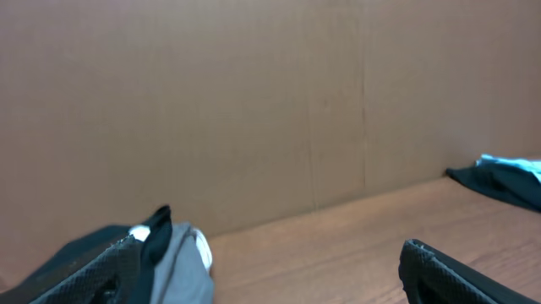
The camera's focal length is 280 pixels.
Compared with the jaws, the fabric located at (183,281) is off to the left.
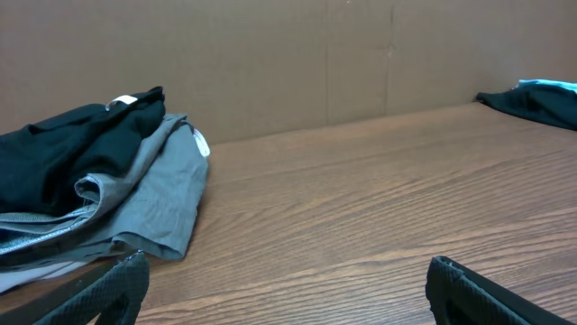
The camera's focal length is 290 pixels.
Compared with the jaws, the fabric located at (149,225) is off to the left.
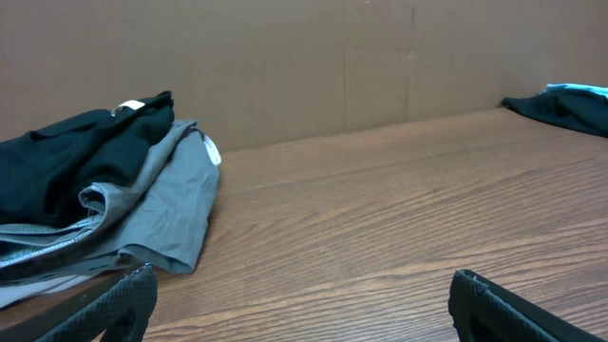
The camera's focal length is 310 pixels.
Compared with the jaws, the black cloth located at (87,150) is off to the left.
